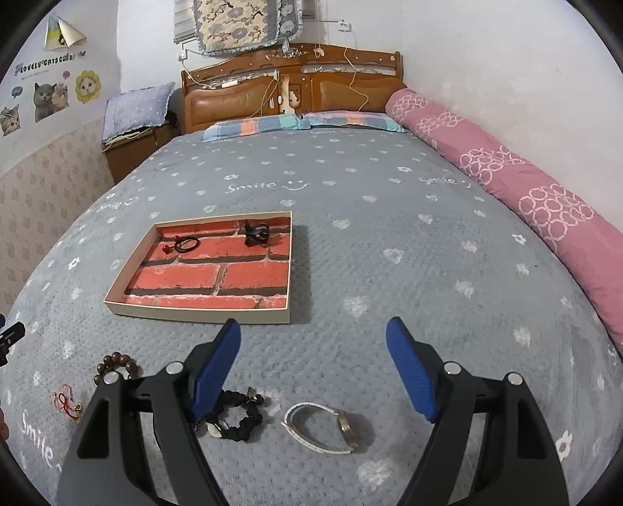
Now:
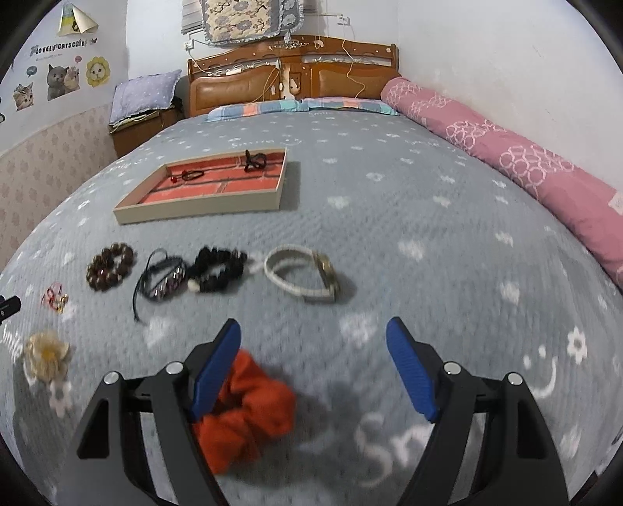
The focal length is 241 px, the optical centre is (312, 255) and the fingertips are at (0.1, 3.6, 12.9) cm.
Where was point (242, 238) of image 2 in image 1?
[254, 366]
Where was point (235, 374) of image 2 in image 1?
out of view
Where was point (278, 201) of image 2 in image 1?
[289, 314]
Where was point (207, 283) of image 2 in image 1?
[228, 432]
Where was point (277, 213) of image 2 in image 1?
[289, 328]
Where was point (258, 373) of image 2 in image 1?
out of view
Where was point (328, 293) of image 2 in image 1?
[348, 450]
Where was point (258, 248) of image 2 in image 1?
[274, 383]
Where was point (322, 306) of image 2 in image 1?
[343, 456]
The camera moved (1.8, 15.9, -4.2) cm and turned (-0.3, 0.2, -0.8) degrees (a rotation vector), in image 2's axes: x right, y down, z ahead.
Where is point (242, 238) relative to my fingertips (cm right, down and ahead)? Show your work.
Match in image 1: (254, 366)
Lens distortion: too large to triangulate
Depth by eye ≈ 31.2 cm
Right of the camera ≈ -9.3 cm
Down from the camera ≈ -2.4 cm
Offset = (right, down, depth) − fingertips = (-9.3, -2.4, 31.2) − (0.1, 3.6, 12.9) = (-9.4, -6.0, 18.3) cm
Would the fingertips close on that exact spot? no
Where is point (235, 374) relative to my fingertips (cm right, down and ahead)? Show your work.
Match in image 1: out of view, so can't triangulate
Depth by eye ≈ 13.5 cm
Right of the camera ≈ -4.9 cm
Down from the camera ≈ 7.6 cm
Offset = (right, down, depth) − fingertips = (-4.9, 7.6, 13.5) − (0.1, 3.6, 12.9) = (-5.0, 4.0, 0.6) cm
Would the fingertips close on that exact spot? no
